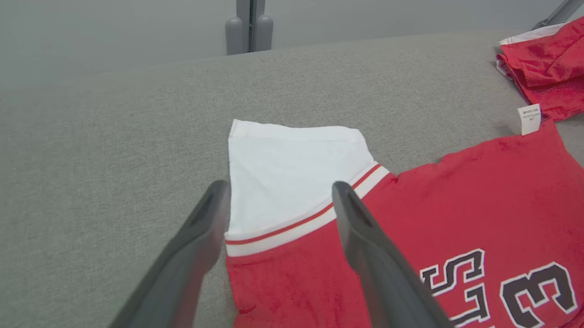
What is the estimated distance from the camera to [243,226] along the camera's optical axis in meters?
0.220

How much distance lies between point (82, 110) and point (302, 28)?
55.3 cm

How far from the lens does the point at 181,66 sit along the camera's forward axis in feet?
1.111

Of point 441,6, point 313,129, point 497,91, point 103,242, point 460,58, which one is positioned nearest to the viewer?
point 103,242

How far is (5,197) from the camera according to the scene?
218mm

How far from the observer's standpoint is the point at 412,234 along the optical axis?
0.784ft

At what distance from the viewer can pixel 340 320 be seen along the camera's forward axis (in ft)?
0.630

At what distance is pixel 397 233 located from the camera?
23.7cm

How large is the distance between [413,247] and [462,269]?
0.046 metres

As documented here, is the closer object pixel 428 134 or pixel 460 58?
pixel 428 134

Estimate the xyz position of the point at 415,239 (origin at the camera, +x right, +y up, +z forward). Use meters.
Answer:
(0.108, -0.067, 0.237)

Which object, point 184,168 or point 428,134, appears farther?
point 428,134

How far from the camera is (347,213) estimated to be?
3.50 inches

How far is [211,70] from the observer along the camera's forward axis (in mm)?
337

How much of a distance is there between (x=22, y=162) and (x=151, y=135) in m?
0.116

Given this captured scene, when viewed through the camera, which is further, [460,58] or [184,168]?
[460,58]

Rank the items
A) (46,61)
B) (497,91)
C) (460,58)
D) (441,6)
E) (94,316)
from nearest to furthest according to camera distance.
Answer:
(94,316), (497,91), (460,58), (46,61), (441,6)

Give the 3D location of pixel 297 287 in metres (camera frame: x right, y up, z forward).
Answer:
(0.003, -0.094, 0.203)

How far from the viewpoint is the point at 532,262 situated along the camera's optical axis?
0.786 feet

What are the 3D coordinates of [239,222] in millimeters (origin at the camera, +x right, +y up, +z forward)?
(-43, -48, 221)

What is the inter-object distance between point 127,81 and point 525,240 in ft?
1.467

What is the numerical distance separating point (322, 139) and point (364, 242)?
21.3 cm

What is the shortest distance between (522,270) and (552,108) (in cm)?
24.6
